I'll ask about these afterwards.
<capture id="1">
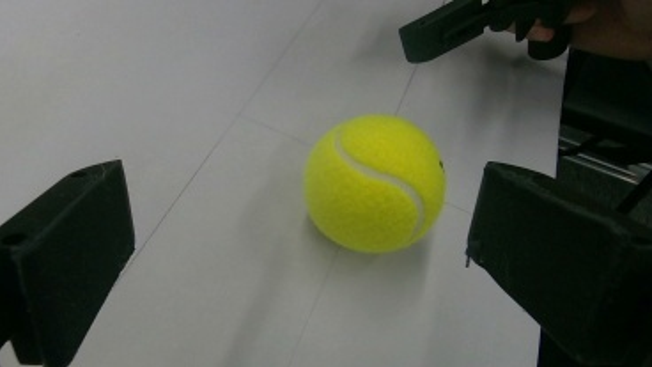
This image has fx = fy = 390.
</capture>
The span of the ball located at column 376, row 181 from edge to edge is 2.4 in.
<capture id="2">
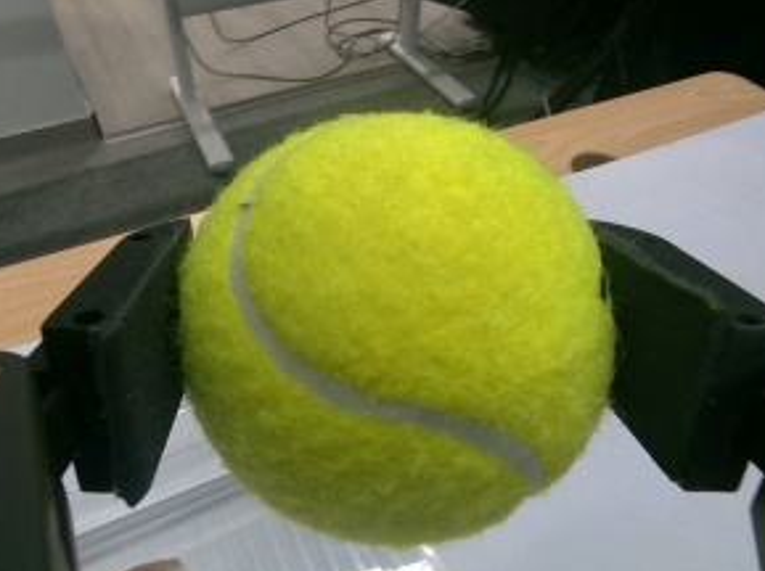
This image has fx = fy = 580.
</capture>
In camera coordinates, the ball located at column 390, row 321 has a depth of 3.0 in.
